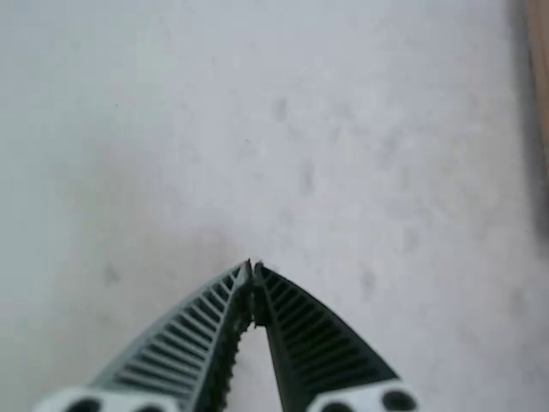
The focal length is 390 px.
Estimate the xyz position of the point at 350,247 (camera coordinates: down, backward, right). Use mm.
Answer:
(17, -145, 32)

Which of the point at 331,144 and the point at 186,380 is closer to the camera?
the point at 186,380

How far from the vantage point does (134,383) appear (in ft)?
0.280

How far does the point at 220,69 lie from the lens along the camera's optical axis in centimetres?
17.0

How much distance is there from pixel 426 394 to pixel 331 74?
0.124m

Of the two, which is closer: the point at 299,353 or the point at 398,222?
the point at 299,353

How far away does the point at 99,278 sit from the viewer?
0.157 metres

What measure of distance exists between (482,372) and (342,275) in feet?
0.178

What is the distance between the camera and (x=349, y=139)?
154 millimetres

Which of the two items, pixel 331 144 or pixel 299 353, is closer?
pixel 299 353

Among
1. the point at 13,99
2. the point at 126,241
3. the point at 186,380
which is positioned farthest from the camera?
the point at 13,99

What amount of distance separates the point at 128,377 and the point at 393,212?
103mm

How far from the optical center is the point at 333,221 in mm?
148

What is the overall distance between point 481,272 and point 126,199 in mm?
138

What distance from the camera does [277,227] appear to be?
0.494 ft

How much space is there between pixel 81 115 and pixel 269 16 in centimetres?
9.5

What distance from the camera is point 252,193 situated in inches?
6.11

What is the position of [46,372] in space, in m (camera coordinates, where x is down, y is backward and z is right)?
(0.066, -0.152, -0.085)

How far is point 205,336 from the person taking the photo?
100 mm

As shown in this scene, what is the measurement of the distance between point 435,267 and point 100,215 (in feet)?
0.434

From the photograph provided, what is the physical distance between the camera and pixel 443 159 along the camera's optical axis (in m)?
0.147

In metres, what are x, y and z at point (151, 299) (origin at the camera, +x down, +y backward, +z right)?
(0.038, -0.152, -0.044)

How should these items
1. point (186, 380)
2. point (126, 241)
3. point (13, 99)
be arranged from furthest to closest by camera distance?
1. point (13, 99)
2. point (126, 241)
3. point (186, 380)
